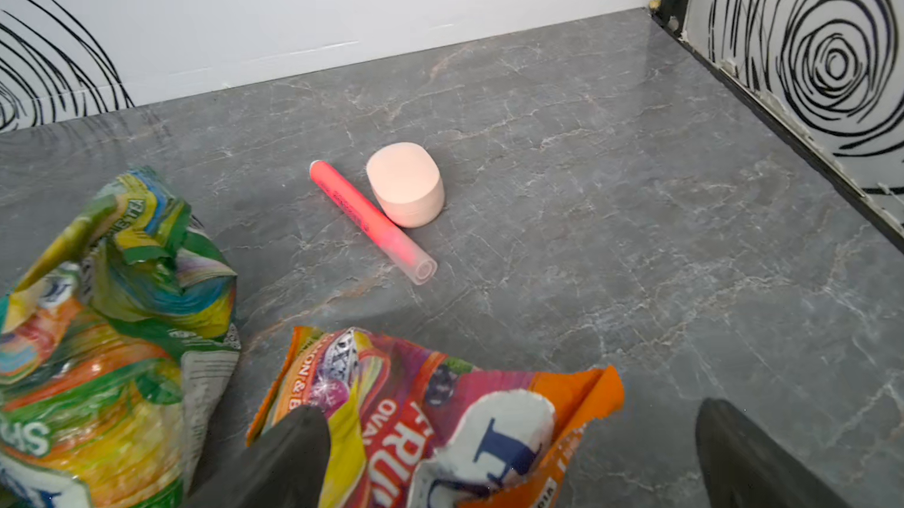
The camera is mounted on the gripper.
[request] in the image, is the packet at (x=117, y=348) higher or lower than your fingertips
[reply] higher
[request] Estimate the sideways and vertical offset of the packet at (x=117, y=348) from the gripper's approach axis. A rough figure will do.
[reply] left: 146 mm and down: 24 mm
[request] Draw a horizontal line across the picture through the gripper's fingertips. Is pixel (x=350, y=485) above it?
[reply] no
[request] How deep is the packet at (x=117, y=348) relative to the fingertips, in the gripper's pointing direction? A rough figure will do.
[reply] 42 mm
